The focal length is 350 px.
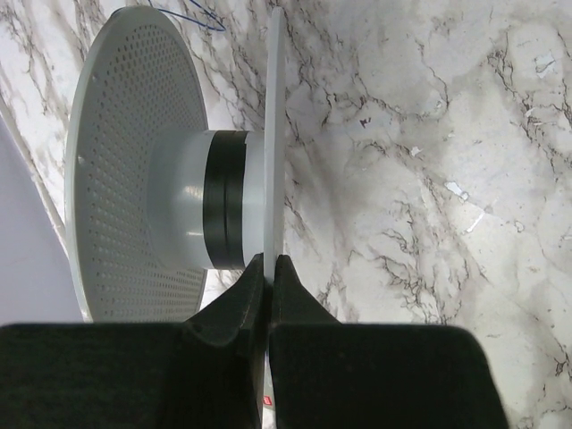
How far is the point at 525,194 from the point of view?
0.25 meters

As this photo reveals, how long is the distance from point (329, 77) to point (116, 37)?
0.19 meters

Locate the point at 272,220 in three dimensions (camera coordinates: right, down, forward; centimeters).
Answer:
(-0.5, 0.0, 11.3)

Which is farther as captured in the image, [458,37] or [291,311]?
[458,37]

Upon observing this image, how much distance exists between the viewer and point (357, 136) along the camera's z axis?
292mm

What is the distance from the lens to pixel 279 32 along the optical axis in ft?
0.43

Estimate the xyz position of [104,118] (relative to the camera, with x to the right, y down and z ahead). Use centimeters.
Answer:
(-6.7, -3.6, 12.6)

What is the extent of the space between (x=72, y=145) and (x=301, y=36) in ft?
0.74

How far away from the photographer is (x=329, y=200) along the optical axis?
1.065ft

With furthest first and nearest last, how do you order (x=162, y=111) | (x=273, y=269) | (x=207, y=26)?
1. (x=207, y=26)
2. (x=162, y=111)
3. (x=273, y=269)

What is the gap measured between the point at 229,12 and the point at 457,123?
21.2 cm

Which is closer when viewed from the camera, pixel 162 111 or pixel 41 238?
pixel 162 111

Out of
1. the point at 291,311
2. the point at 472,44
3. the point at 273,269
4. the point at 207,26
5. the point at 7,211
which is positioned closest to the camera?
the point at 291,311

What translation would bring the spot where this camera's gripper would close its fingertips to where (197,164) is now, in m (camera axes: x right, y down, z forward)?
(-0.038, -0.045, 0.021)

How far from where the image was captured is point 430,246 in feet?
0.98

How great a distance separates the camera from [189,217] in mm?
169

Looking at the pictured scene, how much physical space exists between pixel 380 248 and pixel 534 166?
13.3 cm

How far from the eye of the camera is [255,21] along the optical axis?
0.29m

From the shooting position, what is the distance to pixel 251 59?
1.013 ft

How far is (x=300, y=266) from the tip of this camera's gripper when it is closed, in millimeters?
220

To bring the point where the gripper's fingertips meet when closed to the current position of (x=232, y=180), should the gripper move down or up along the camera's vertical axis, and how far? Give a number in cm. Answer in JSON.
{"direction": "up", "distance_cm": 3.7}

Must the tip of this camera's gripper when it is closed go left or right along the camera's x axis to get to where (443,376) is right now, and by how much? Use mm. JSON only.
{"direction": "right", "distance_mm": 20}

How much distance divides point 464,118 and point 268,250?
0.683 feet

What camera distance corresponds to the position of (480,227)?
27.5 cm

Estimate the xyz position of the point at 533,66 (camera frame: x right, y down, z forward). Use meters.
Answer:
(0.159, -0.099, 0.225)

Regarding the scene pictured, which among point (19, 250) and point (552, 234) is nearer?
point (552, 234)

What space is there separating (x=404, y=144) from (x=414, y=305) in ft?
0.49
